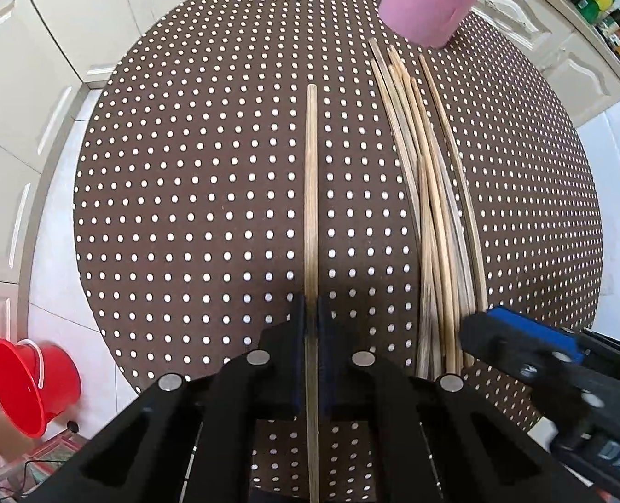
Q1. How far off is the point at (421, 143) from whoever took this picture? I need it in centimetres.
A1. 17.0 cm.

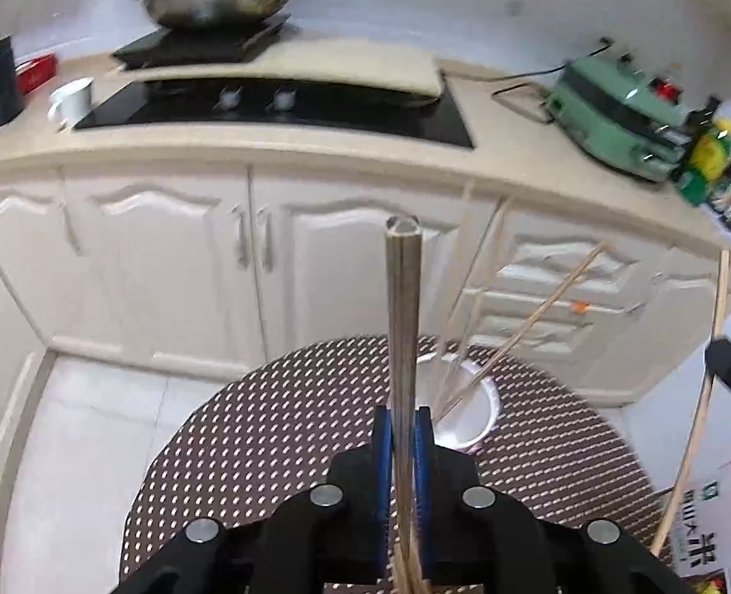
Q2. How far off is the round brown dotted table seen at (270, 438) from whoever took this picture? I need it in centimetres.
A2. 35.9 cm.

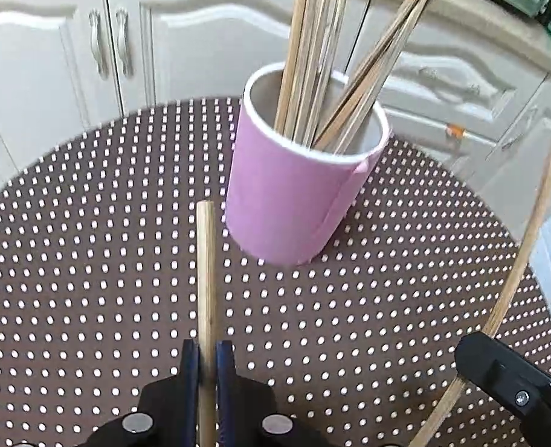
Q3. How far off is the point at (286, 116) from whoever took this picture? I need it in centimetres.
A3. 19.5 cm.

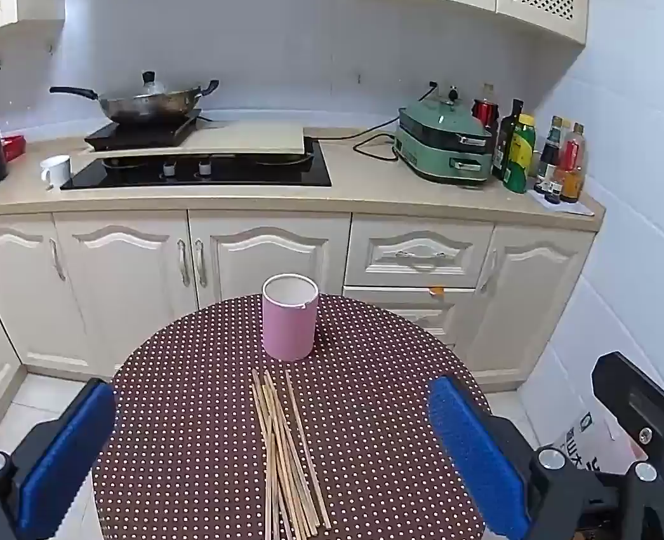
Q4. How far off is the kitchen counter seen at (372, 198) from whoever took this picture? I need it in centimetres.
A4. 94.6 cm.

